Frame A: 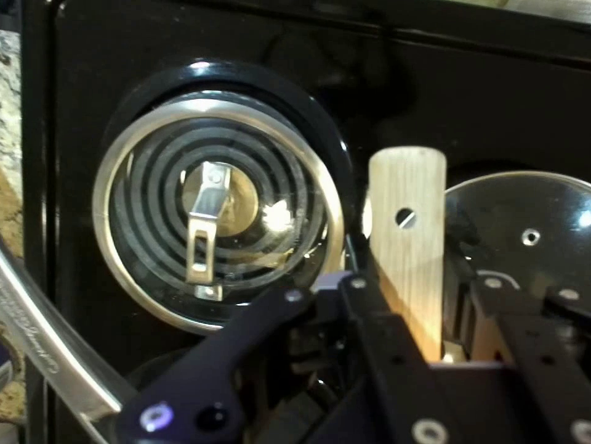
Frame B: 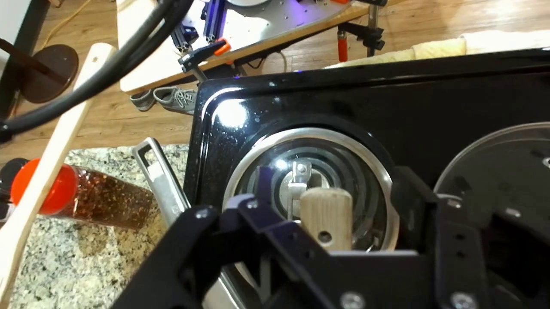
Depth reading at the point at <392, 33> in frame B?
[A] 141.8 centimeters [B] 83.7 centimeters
[A]
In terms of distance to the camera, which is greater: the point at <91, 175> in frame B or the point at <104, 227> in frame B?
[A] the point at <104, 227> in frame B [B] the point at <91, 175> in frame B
[A]
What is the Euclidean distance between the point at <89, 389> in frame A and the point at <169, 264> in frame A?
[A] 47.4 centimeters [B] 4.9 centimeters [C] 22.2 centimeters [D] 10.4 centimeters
[D]
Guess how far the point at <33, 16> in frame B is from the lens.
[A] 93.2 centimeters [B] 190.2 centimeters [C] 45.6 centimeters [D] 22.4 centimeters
[B]
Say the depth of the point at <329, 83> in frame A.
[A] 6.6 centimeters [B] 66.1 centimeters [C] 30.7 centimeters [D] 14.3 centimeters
[C]
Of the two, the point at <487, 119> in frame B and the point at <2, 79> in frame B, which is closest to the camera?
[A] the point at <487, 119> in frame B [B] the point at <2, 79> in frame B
[A]
